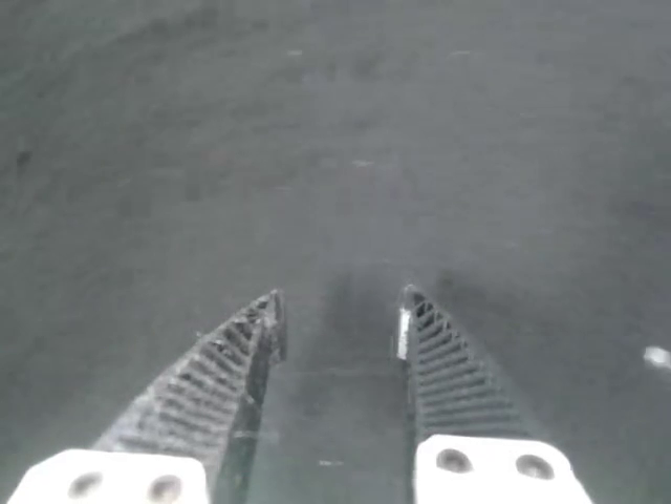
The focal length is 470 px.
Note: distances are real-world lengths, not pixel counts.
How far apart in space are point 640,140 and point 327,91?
9.5cm

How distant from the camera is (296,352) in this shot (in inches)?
5.63

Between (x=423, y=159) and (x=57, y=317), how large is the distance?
0.394 ft

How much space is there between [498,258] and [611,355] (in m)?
0.044

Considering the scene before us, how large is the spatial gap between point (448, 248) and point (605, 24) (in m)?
0.082

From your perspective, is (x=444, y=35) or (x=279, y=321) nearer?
(x=279, y=321)

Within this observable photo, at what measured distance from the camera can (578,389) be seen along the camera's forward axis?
0.469ft

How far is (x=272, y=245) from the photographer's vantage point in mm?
143

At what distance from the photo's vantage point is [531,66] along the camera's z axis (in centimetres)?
14.3

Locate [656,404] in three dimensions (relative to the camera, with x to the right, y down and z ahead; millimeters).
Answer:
(98, 48, 143)

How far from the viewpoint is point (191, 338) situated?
0.143m

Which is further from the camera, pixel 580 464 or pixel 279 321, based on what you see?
pixel 580 464

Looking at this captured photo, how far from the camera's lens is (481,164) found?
0.143 metres

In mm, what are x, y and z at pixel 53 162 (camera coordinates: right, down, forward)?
(-83, -25, 143)

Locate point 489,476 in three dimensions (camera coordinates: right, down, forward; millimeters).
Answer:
(24, 35, 73)

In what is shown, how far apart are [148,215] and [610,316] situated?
0.465ft

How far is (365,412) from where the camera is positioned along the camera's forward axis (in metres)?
0.143

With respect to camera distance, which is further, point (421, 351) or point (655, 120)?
point (655, 120)

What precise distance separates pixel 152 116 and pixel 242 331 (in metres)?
0.073

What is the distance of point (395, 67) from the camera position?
5.61 inches

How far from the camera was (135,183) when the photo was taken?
14.3cm
